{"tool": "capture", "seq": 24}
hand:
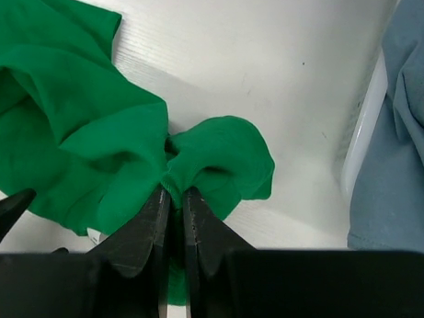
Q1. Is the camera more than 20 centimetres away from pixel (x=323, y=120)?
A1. Yes

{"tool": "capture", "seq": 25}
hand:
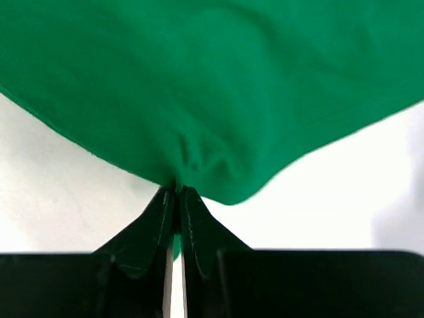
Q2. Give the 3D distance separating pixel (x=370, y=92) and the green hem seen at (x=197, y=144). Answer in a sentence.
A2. From pixel (x=370, y=92) to the green hem seen at (x=197, y=144) it is 9.2 centimetres.

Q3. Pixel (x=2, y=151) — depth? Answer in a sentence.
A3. Pixel (x=2, y=151) appears at a camera distance of 14.1 centimetres.

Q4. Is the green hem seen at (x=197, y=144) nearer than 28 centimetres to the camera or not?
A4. Yes

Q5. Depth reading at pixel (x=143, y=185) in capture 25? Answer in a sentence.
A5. The depth of pixel (x=143, y=185) in capture 25 is 17.8 centimetres.

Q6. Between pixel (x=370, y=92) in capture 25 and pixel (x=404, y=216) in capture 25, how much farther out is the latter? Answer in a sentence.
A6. The difference in camera distance, pixel (x=404, y=216) in capture 25 minus pixel (x=370, y=92) in capture 25, is 9.3 centimetres.

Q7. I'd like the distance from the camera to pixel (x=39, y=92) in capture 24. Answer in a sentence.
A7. As far as I can tell, pixel (x=39, y=92) in capture 24 is 25.9 centimetres from the camera.

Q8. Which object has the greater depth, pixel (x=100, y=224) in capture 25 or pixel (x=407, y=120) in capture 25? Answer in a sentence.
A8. Between pixel (x=100, y=224) in capture 25 and pixel (x=407, y=120) in capture 25, the object deeper in the scene is pixel (x=407, y=120) in capture 25.

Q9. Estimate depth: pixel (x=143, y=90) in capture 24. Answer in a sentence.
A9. The z-distance from the camera to pixel (x=143, y=90) in capture 24 is 31.9 centimetres.

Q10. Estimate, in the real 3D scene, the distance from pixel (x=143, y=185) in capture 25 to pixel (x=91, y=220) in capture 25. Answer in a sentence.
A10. As the crow flies, pixel (x=143, y=185) in capture 25 to pixel (x=91, y=220) in capture 25 is 3.3 centimetres.

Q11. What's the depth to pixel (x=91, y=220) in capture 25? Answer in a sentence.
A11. Pixel (x=91, y=220) in capture 25 appears at a camera distance of 18.1 centimetres.

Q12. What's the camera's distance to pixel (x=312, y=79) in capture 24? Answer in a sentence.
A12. The picture puts pixel (x=312, y=79) in capture 24 at a depth of 38.4 centimetres.

